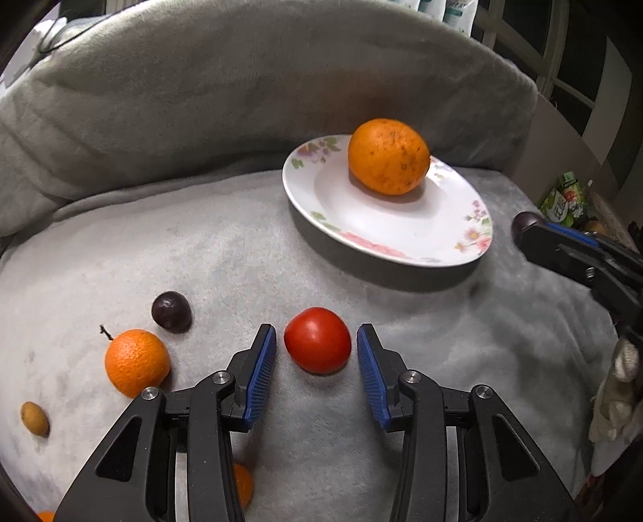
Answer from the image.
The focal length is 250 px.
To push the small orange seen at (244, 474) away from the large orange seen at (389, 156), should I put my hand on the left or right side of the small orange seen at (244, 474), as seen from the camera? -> Right.
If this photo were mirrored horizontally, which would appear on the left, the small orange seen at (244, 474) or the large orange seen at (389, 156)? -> The large orange.
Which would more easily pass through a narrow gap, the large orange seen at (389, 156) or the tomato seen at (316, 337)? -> The tomato.
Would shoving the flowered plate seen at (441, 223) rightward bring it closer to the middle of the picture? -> No.
